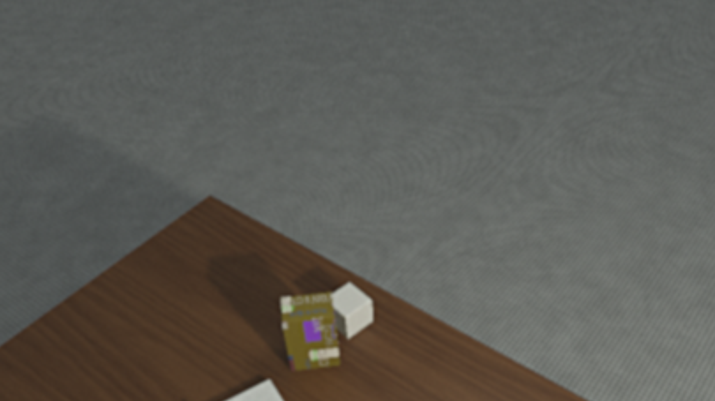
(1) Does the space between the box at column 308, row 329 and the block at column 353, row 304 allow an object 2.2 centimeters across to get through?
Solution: No
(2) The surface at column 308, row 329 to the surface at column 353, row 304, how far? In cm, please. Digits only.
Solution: 9.5
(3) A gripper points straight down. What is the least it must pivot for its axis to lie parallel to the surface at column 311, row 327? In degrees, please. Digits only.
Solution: 2
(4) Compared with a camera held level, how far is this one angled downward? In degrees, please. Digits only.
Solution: 41
